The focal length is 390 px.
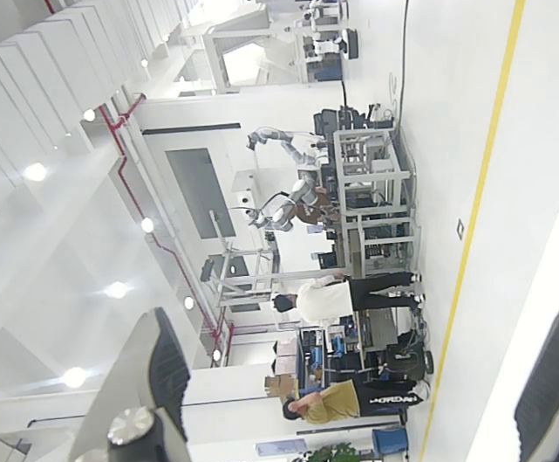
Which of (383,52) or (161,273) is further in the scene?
(161,273)

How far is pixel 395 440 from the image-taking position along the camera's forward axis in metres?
5.305

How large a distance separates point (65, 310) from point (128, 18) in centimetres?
412.0

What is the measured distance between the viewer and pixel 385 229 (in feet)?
14.206

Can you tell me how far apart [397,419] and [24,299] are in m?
5.345

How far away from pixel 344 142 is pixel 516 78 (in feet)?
9.416

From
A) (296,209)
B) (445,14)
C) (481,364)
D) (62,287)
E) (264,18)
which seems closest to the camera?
(481,364)

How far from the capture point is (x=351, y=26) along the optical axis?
6.862 metres

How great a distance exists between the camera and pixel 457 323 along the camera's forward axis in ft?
9.262

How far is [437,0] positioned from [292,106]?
14.417 ft

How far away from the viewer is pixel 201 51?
25.672 feet

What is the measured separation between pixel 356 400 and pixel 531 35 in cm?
388.3

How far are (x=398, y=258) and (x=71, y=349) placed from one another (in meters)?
4.832

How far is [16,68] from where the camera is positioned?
474.6 cm

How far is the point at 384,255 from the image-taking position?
14.611 ft

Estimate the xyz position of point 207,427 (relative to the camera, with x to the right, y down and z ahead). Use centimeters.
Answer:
(-103.5, 299.4, 582.7)

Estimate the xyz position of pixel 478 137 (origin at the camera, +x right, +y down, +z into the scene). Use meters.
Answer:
(1.201, -0.554, 2.222)

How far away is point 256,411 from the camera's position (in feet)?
19.141

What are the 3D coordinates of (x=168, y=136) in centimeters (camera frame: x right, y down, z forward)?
(-183.8, -158.9, 774.1)

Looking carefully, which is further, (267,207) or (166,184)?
(166,184)

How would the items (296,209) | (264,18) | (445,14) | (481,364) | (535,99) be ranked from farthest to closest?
(264,18) > (296,209) > (445,14) > (481,364) > (535,99)

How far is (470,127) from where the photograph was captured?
235.4 cm

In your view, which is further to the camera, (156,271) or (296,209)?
(156,271)
